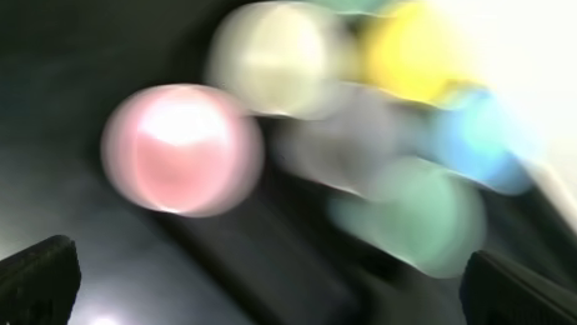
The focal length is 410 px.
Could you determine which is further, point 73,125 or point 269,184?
point 269,184

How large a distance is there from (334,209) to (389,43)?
0.471ft

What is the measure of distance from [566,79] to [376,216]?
0.182 m

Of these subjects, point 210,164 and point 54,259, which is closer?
point 54,259

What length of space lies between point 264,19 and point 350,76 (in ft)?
0.250

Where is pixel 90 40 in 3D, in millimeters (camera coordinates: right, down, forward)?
(-156, -96, 300)

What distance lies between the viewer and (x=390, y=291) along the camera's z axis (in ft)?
1.337

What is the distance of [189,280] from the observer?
32.3 cm

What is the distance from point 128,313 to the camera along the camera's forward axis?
30.1 cm

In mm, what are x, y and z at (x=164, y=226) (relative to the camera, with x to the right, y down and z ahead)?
(-99, 51, 317)

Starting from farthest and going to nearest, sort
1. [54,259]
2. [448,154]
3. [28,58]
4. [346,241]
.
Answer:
[346,241] → [448,154] → [28,58] → [54,259]

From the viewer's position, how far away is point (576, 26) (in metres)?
0.312

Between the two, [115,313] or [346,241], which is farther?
[346,241]

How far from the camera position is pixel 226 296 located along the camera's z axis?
33.6 cm

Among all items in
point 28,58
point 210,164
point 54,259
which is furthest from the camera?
point 28,58

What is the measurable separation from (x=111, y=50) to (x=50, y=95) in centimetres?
5.8

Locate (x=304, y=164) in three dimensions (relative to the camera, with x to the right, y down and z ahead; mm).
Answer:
(11, 1, 316)

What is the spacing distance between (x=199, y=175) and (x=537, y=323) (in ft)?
0.650

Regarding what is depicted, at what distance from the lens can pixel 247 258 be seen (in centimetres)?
34.6

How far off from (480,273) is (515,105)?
311 millimetres

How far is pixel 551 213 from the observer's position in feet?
1.428

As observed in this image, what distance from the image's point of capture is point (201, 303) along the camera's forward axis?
12.87 inches

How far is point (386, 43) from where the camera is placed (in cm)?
32.1
